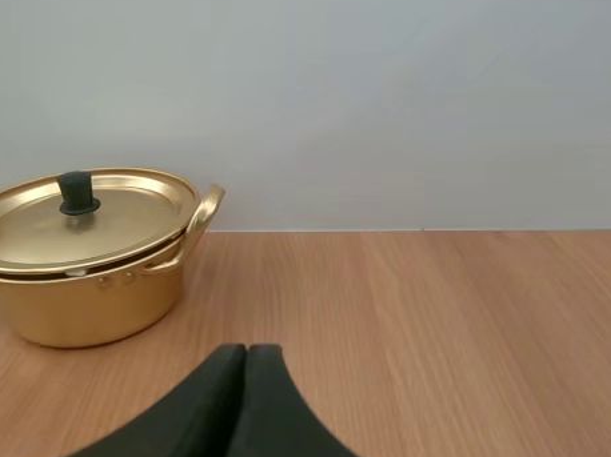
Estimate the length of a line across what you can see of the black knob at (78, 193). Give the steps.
Actual size: about 3.1 cm
Edges: (76, 171), (80, 214)
Apparent size = sqrt((80 - 76)^2 + (214 - 171)^2) = 43 px
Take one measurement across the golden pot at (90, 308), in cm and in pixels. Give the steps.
Actual size: about 11.9 cm
Edges: (71, 173), (86, 346)
Apparent size = sqrt((86 - 71)^2 + (346 - 173)^2) = 174 px
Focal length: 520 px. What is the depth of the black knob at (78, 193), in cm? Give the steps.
Distance from the camera = focal length * actual size / apparent size = 520 * 3.1 / 43 = 37.5 cm
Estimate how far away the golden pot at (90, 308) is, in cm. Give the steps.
Distance from the camera = focal length * actual size / apparent size = 520 * 11.9 / 174 = 35.6 cm
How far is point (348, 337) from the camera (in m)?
0.36
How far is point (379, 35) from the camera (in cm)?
41.4
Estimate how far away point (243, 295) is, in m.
0.41
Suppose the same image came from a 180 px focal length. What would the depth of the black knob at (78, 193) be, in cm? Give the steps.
Distance from the camera = focal length * actual size / apparent size = 180 * 3.1 / 43 = 13.0 cm
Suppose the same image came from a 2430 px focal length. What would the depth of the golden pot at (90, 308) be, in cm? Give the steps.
Distance from the camera = focal length * actual size / apparent size = 2430 * 11.9 / 174 = 166.2 cm
